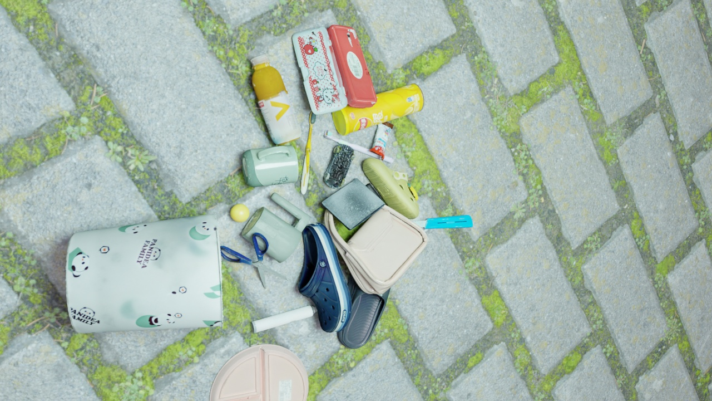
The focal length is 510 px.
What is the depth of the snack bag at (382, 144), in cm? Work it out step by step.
Opposite edges: (387, 121), (383, 160)
Real size parallel to the image plane ≈ 9.3 cm
Apparent size = √((387 − 383)² + (160 − 121)²) = 39 px
Depth = focal length × real size / apparent size = 510 × 9.3 / 39 = 121.6 cm
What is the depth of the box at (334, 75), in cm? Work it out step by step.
Opposite edges: (321, 27), (344, 107)
Real size parallel to the image plane ≈ 18.4 cm
Apparent size = √((344 − 321)² + (107 − 27)²) = 83 px
Depth = focal length × real size / apparent size = 510 × 18.4 / 83 = 113.1 cm
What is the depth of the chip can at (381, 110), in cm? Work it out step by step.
Opposite edges: (333, 123), (423, 94)
Real size parallel to the image plane ≈ 22.0 cm
Apparent size = √((423 − 333)² + (123 − 94)²) = 95 px
Depth = focal length × real size / apparent size = 510 × 22.0 / 95 = 118.1 cm
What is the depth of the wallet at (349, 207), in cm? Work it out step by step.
Opposite edges: (336, 217), (370, 188)
Real size parallel to the image plane ≈ 10.3 cm
Apparent size = √((370 − 336)² + (217 − 188)²) = 45 px
Depth = focal length × real size / apparent size = 510 × 10.3 / 45 = 116.7 cm
